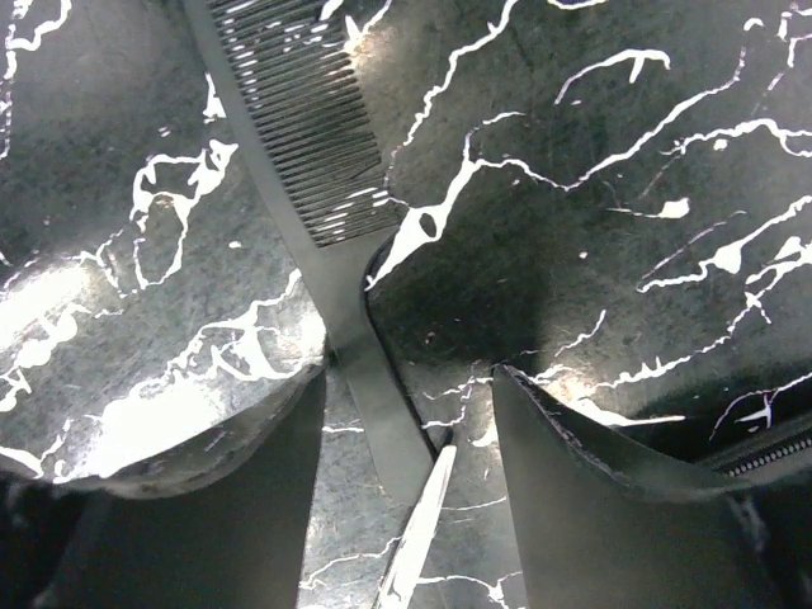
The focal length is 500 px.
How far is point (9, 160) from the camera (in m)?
0.143
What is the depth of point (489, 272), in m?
0.142
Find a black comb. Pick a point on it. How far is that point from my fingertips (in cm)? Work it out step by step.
Where the fingertips would meet: pixel (405, 374), depth ≈ 14.9 cm
Black comb: pixel (277, 62), depth ≈ 12.8 cm
Ahead = object depth - fingertip depth = 12.8 - 14.9 = -2.1 cm
Right of the fingertips ≈ -3.3 cm
Down from the fingertips ≈ -8.3 cm
Distance = √(ahead² + right² + down²) = √((-2.1)² + (-3.3)² + (-8.3)²) = 9.2 cm
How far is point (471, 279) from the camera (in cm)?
14.3
